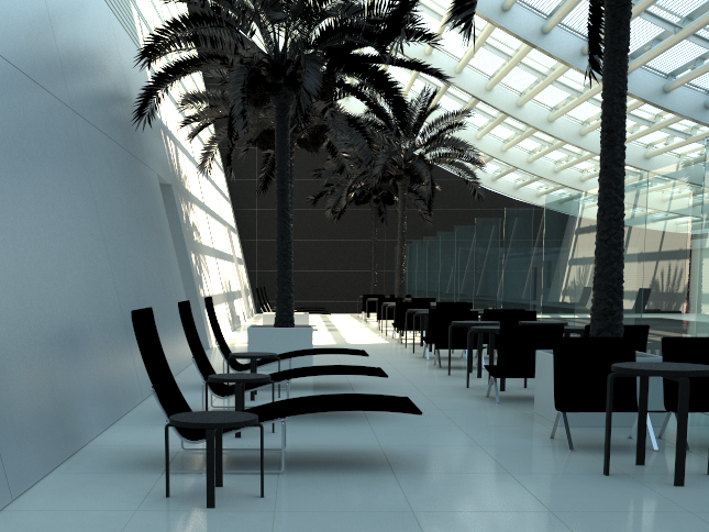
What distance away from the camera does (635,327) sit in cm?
1074

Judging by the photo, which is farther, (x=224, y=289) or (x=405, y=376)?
(x=224, y=289)

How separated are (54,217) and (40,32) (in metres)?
2.40

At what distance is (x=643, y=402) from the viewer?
7.13 metres

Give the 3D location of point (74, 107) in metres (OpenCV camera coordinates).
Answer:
(-3.11, -1.74, 10.81)

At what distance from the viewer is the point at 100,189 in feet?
36.7

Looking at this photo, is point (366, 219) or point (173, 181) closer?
point (173, 181)

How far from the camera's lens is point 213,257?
24.8 meters

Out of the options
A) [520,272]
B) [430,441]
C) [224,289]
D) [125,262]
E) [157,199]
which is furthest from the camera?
[224,289]

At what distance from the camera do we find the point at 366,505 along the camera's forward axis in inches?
225

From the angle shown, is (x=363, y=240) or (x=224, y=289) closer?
(x=224, y=289)

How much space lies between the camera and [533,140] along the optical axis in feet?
101

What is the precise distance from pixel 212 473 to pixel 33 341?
218 cm

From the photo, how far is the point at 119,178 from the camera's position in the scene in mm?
12721

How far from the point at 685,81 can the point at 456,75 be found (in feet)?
26.5

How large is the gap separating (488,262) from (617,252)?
1092 cm

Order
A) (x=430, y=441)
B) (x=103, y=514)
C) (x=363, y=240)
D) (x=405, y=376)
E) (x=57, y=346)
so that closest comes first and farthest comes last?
1. (x=103, y=514)
2. (x=57, y=346)
3. (x=430, y=441)
4. (x=405, y=376)
5. (x=363, y=240)

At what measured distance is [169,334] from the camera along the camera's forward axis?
13893 mm

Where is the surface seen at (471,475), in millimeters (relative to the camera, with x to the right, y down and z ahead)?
(822, 1467, 6666)

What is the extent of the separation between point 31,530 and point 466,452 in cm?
371

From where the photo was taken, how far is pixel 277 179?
15192mm

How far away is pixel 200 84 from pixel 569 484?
106 feet

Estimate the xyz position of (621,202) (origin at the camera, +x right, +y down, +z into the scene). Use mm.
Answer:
(2553, -580, 9579)
